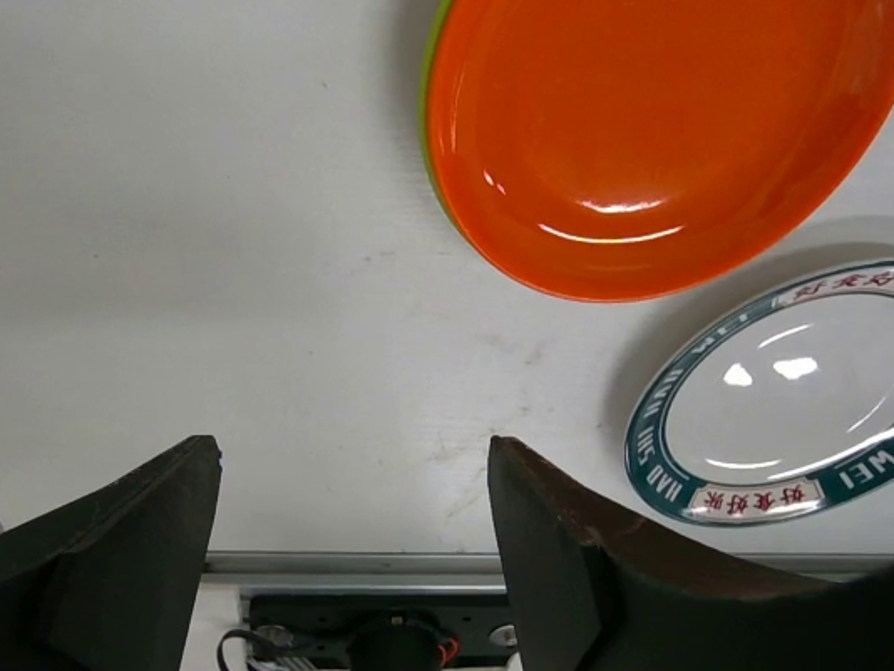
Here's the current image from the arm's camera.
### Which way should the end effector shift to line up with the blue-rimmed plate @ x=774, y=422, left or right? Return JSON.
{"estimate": "right"}

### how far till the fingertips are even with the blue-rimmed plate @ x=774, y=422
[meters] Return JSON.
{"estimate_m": 0.118}

